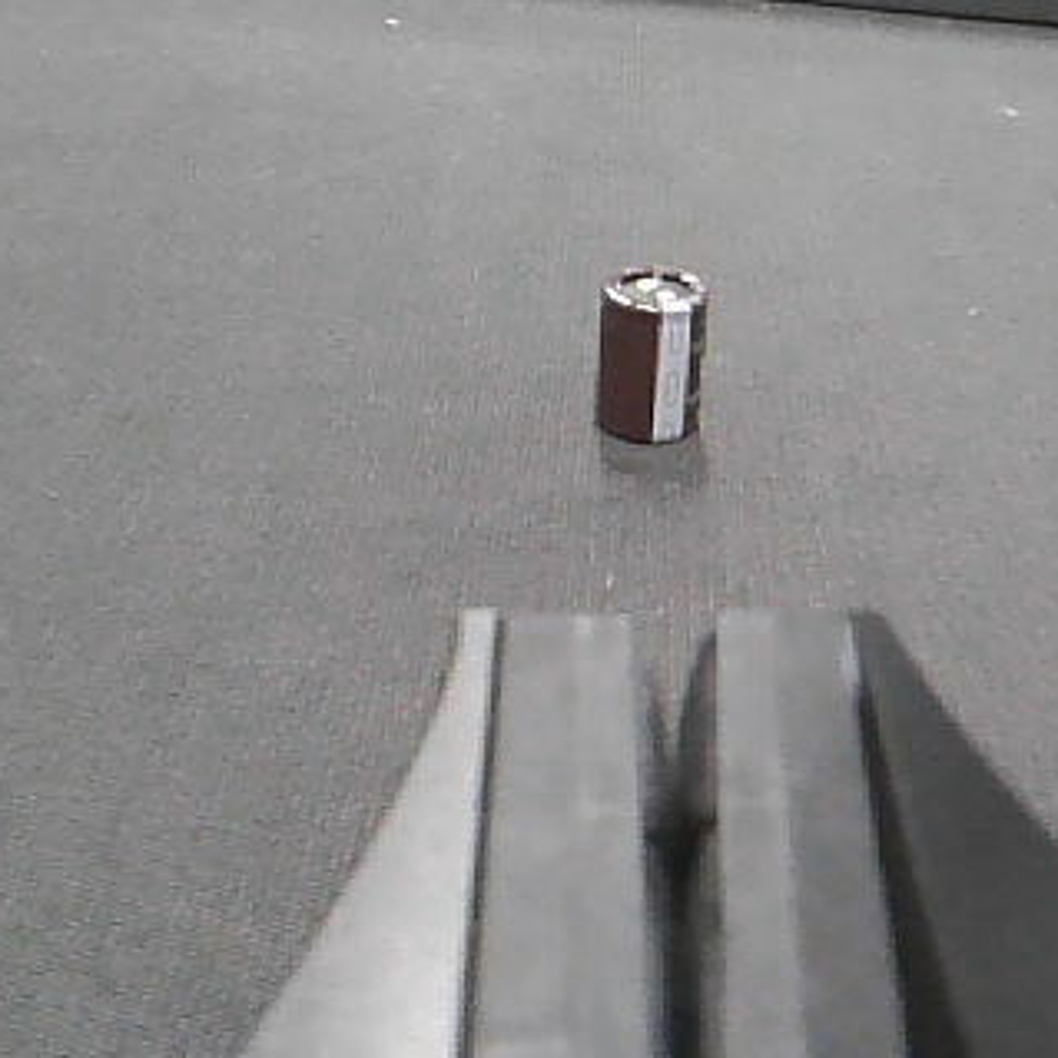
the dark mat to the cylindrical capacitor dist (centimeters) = 15.7
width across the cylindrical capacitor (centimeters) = 2.8
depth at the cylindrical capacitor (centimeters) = 44.6
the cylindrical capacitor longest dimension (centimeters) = 4.8
